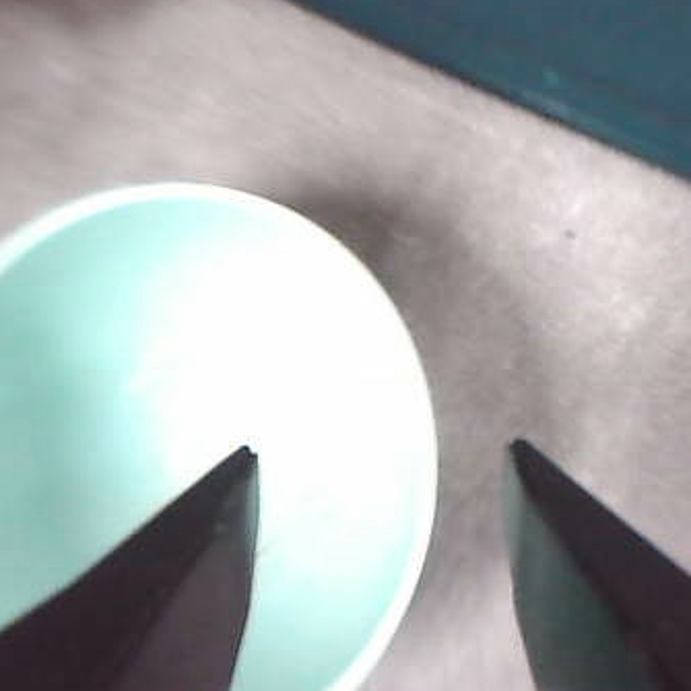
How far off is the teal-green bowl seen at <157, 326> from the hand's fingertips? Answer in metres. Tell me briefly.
The separation between the fingertips and the teal-green bowl seen at <157, 326> measures 0.131 m.

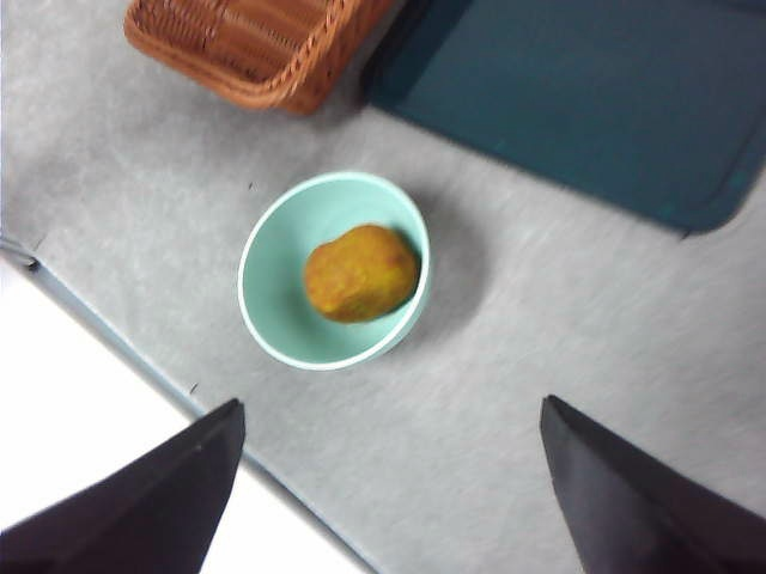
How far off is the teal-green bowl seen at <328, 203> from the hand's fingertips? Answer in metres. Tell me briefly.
The separation between the fingertips and the teal-green bowl seen at <328, 203> measures 0.236 m.

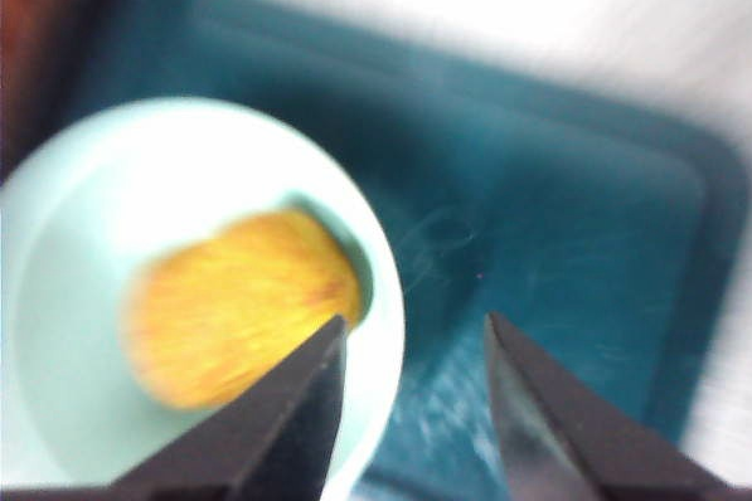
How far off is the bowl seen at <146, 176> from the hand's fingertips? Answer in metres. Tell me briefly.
The separation between the fingertips and the bowl seen at <146, 176> measures 0.111 m.

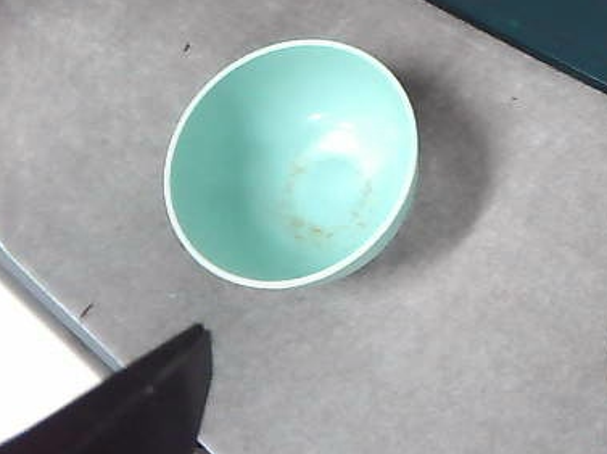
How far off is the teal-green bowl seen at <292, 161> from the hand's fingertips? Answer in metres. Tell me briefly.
The separation between the fingertips and the teal-green bowl seen at <292, 161> measures 0.263 m.

